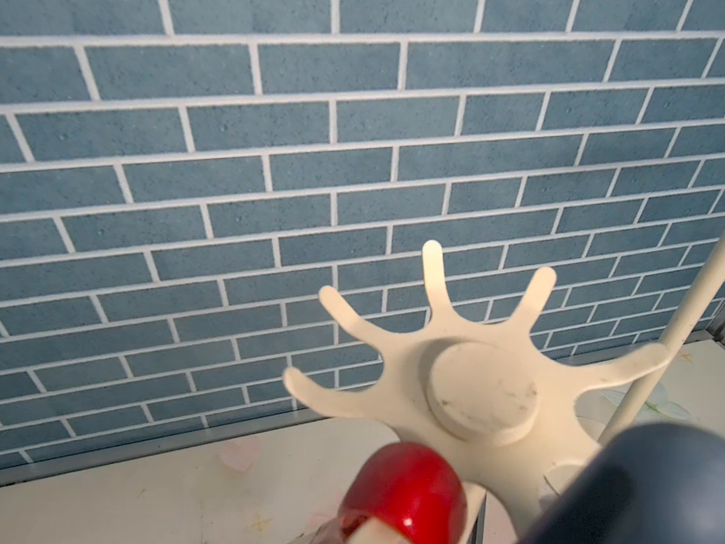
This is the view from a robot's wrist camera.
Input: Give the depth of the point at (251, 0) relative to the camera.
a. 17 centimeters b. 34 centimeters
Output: b.
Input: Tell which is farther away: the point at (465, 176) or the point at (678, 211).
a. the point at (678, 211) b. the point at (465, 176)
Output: a.
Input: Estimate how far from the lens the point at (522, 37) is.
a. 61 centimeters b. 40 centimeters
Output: b.
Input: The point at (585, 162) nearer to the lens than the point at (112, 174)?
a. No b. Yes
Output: a.
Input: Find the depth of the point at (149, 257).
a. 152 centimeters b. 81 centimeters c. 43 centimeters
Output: c.
